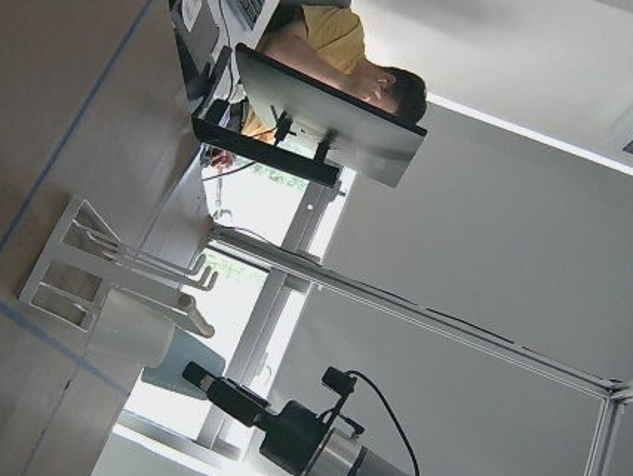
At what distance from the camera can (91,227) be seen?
840mm

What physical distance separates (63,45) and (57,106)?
62 millimetres

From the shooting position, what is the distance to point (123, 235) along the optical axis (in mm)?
974

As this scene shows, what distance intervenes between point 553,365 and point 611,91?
1.50 metres

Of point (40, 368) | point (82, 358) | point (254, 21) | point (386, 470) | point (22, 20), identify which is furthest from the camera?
point (254, 21)

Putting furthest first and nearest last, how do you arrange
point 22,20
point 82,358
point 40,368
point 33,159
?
1. point 82,358
2. point 40,368
3. point 33,159
4. point 22,20

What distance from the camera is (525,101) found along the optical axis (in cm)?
283.3

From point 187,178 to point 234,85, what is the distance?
47.5 cm

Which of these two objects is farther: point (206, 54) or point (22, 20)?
point (206, 54)

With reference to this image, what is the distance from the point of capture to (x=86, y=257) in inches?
29.09

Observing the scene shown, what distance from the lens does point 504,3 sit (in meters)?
2.37

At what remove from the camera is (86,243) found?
845 mm

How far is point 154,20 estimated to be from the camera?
2.592 feet

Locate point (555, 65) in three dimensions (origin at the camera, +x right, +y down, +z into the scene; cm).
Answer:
(86.0, -62.2, 256.1)

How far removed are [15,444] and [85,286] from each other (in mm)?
222

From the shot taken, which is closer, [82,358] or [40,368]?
[40,368]

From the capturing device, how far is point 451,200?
285.7 cm

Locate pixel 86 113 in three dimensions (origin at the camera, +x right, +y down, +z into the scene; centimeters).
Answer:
(-24.2, -13.1, 71.3)

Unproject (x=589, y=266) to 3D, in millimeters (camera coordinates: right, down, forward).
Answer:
(1072, 111, 2798)

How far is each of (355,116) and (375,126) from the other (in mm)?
36

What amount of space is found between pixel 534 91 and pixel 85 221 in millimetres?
2306

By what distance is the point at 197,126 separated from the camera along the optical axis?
4.201 feet

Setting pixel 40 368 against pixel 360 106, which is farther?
pixel 360 106
